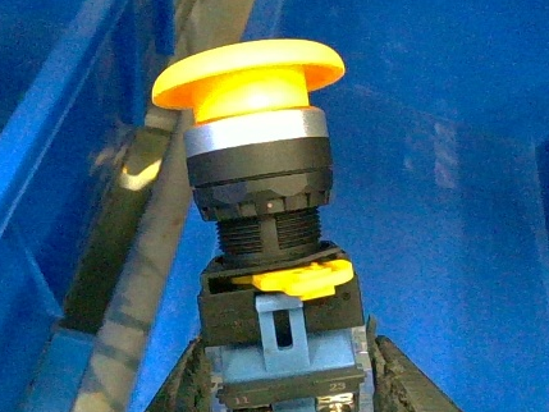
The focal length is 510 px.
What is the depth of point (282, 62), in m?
0.09
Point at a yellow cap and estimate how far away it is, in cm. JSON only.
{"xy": [264, 74], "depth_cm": 8.8}
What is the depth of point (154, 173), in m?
0.46
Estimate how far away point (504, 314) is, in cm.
44.7
